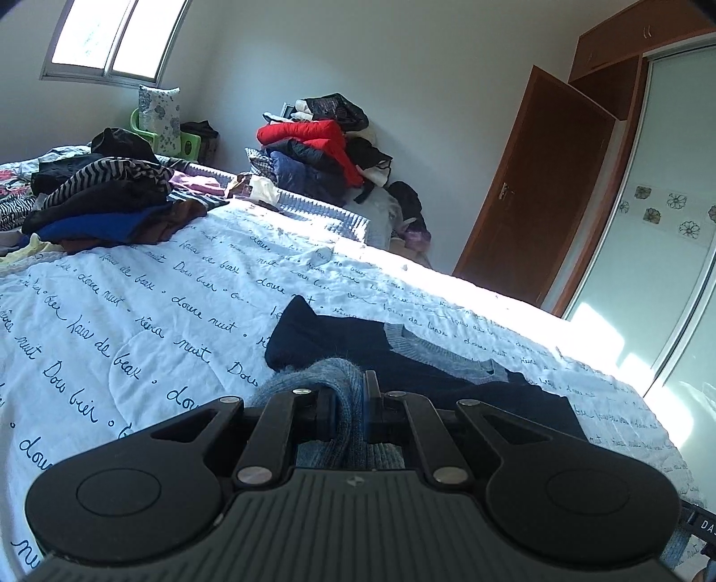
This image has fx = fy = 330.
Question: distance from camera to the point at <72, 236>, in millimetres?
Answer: 400 mm

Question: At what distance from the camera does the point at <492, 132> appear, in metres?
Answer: 2.250 m

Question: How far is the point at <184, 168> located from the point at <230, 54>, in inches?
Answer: 76.1 in

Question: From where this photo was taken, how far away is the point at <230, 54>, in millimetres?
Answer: 2162 mm

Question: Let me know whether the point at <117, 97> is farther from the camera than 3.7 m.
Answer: No

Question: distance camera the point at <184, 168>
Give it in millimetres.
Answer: 1135 mm

